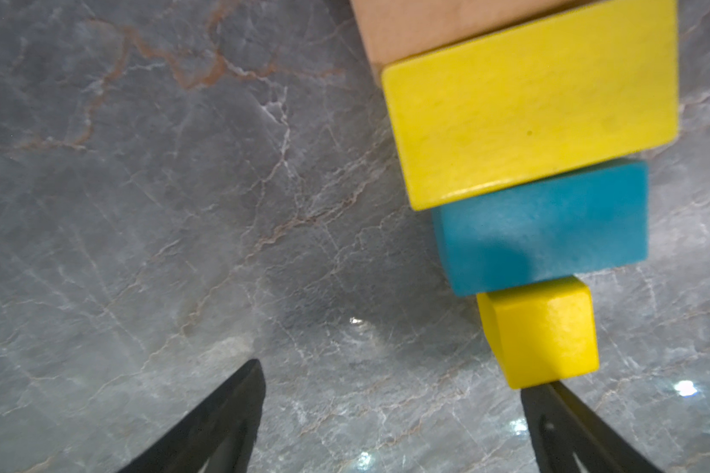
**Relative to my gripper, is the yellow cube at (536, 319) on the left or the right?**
Right

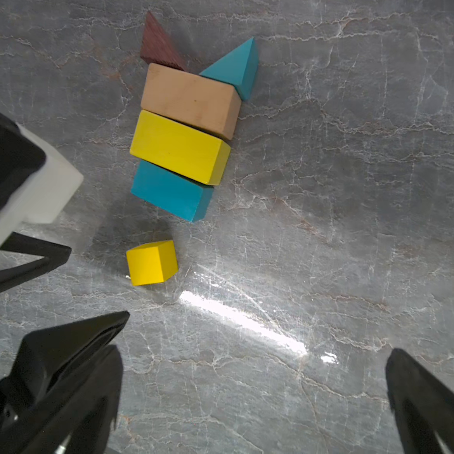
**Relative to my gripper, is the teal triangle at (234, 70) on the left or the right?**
Left

